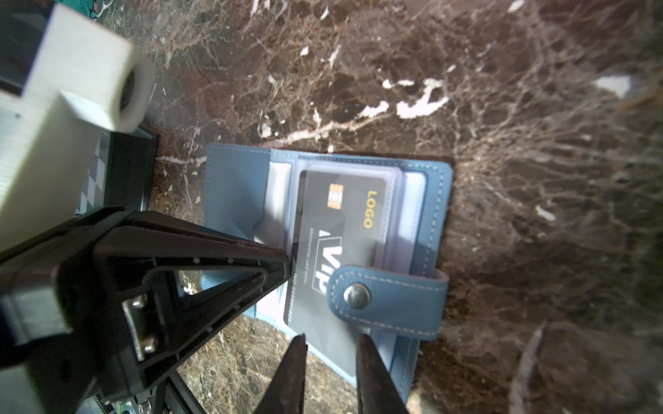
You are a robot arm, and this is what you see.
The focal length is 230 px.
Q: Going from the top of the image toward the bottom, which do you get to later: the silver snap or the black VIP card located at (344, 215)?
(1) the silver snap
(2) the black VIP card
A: 1
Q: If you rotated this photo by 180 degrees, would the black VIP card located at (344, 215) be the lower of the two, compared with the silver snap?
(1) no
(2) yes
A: 2
